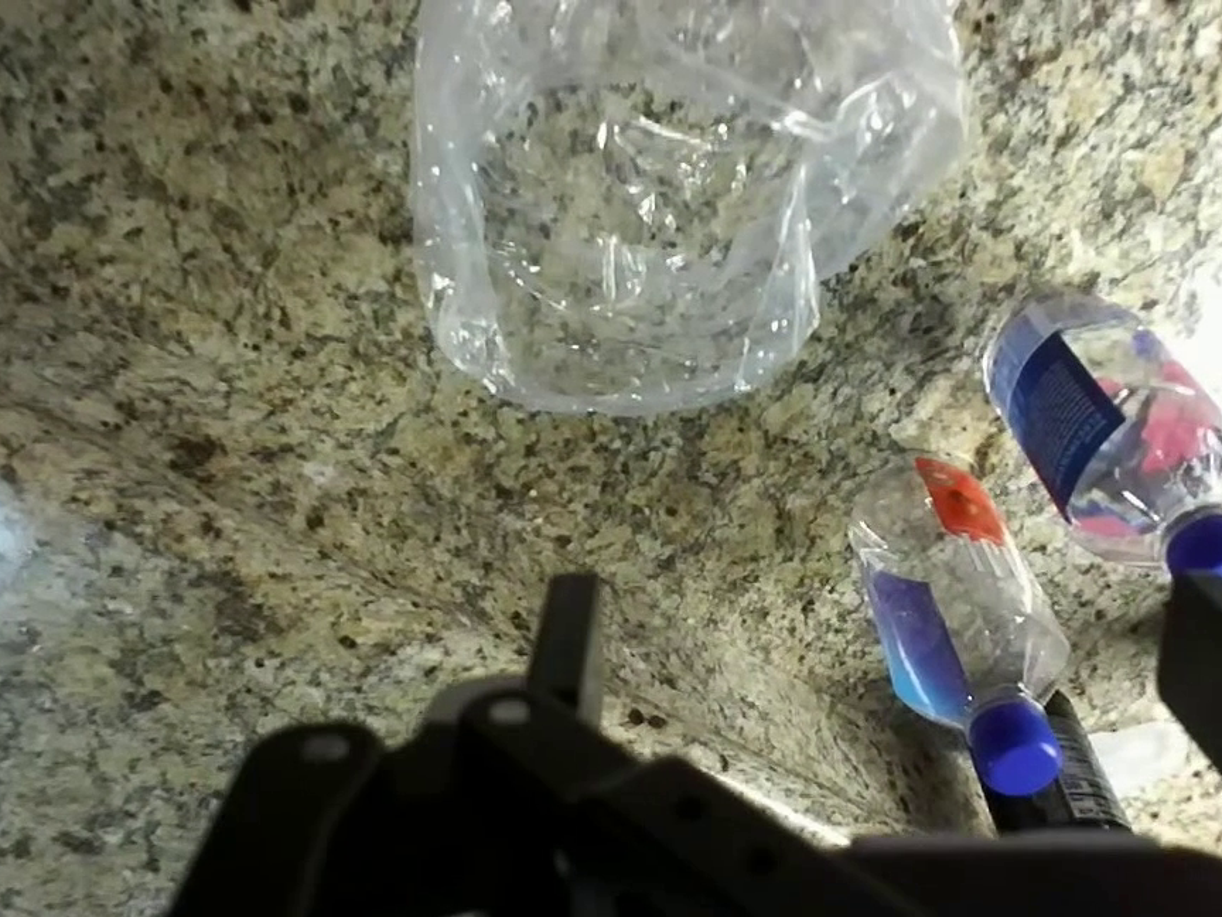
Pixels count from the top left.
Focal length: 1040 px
Would you say the blue cap located at (1011,740) is wider than 19 mm?
Answer: yes
Work out how far the blue cap located at (1011,740) is from the camera's viewpoint. No need to be exact.
Answer: approximately 380 mm
